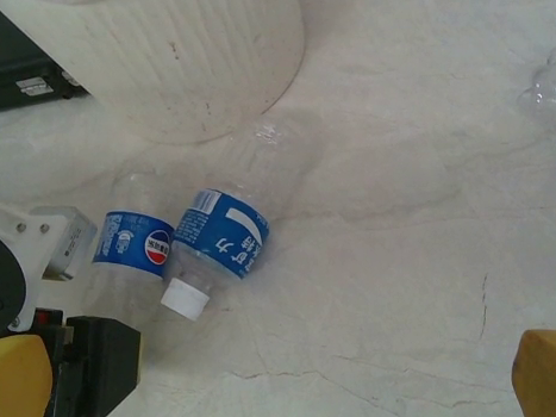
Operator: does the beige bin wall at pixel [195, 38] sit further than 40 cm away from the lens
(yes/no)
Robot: no
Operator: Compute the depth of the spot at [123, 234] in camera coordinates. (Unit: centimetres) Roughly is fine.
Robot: 35 cm
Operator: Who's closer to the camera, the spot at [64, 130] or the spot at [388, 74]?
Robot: the spot at [388, 74]
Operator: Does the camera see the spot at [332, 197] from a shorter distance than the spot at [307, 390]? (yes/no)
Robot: no
